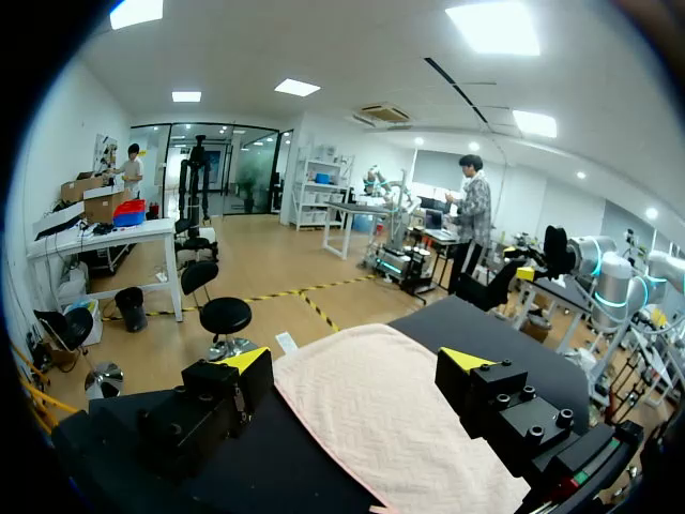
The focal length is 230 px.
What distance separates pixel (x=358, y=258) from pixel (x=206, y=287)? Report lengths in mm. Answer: It's about 1979 millimeters.
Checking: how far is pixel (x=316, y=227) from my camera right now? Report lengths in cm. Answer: Somewhere near 419.1 centimeters.
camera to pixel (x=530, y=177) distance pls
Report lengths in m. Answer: About 2.759 meters.
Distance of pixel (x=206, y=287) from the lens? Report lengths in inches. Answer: I'd say 68.6 inches.
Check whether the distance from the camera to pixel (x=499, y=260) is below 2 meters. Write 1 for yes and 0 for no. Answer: 0
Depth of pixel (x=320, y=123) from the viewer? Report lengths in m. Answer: The depth is 3.383 meters.
